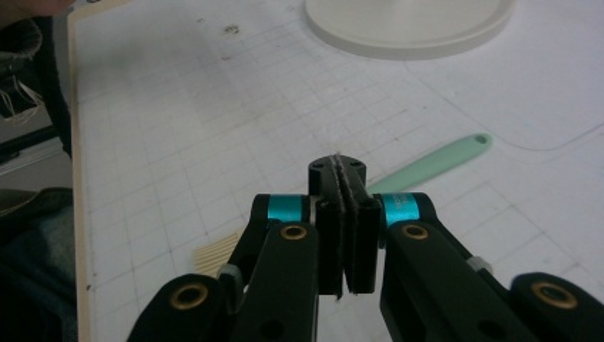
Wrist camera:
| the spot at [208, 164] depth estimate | 227 millimetres |
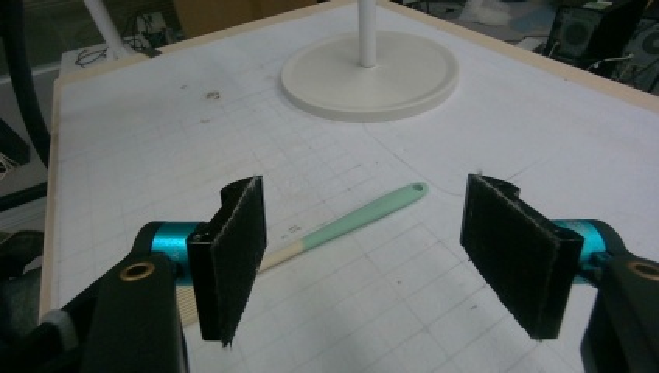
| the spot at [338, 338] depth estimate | 189 millimetres |
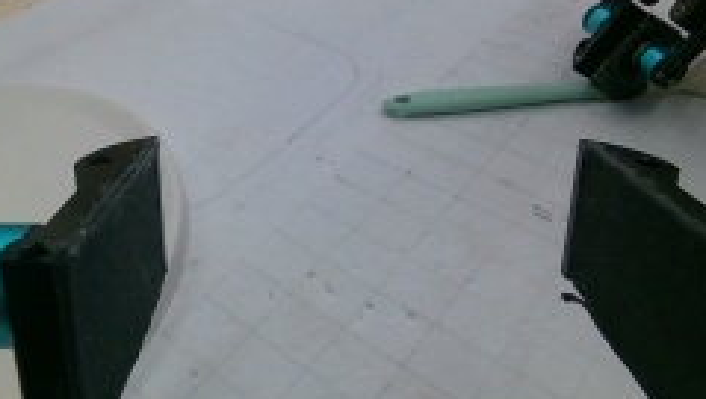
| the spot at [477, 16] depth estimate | 376 millimetres |
